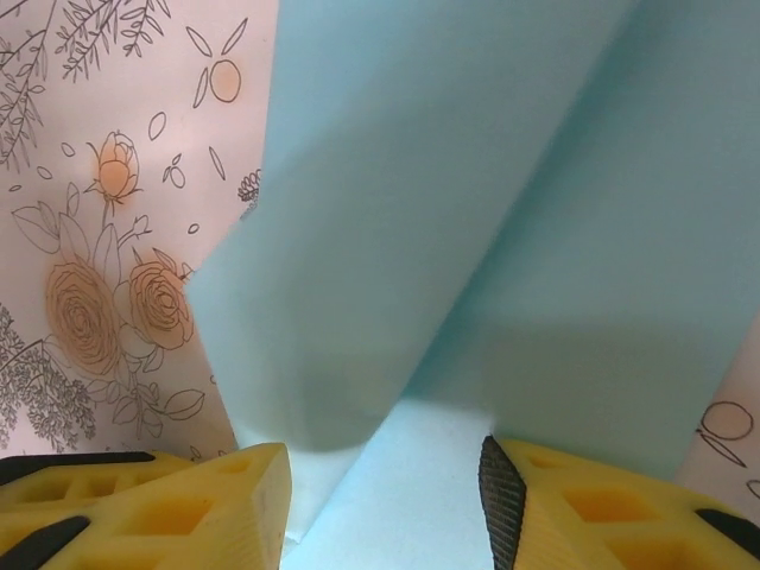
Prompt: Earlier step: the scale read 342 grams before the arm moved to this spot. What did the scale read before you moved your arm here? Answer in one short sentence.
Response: The scale read 342 grams.

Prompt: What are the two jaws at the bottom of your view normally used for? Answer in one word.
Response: Gripping

Prompt: Give the end-effector-frame move to the turquoise paper at (499, 214), all three parts. Answer in millimetres. Leave out the unit. Use signs: + is right and down and forward.
Response: [20, -48, 12]

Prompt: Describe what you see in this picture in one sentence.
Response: A folded, light turquoise sheet of paper or cloth lies on a pale pinkish surface printed with flowers and leaves, with two yellow gripper fingers at the bottom.

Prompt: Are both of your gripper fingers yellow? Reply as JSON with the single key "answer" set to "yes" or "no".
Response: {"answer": "yes"}

